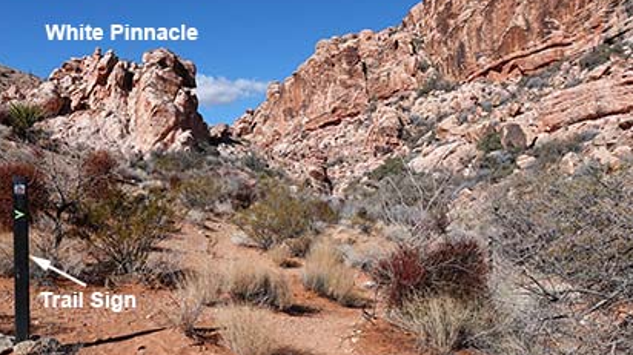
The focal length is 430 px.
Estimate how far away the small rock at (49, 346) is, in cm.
402.7
